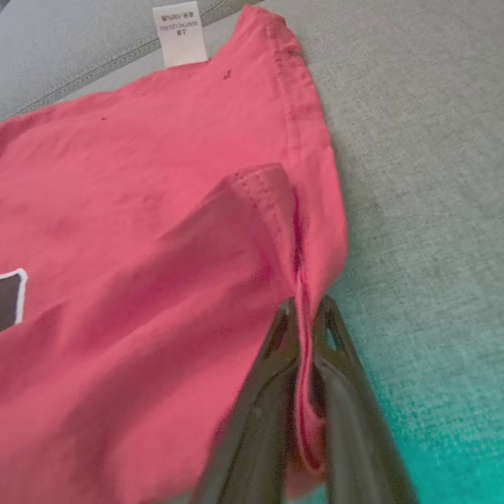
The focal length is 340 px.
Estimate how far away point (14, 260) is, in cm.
15.3
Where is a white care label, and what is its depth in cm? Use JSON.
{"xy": [180, 33], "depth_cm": 19.6}
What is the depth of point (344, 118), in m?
0.15
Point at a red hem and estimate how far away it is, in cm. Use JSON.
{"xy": [302, 307], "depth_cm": 9.4}
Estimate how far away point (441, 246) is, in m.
0.11
